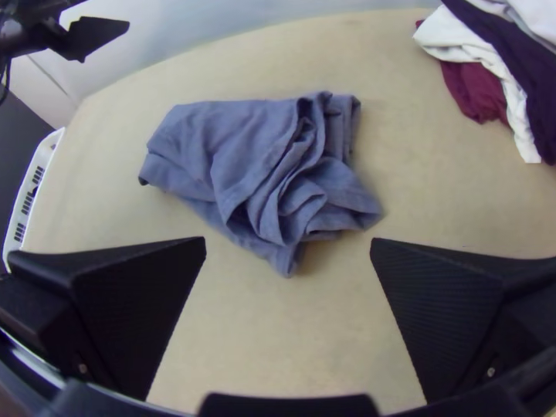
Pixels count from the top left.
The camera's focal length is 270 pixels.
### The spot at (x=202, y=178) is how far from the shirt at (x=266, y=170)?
0.080m

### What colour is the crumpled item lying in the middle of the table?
It is a greyish blue.

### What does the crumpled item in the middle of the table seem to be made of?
It seems to be made of soft fabric.

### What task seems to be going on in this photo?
Folding or sorting laundry

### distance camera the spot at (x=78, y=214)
0.435m

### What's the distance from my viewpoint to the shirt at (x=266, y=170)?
0.239m

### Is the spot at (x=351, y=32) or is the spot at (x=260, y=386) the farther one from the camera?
the spot at (x=351, y=32)

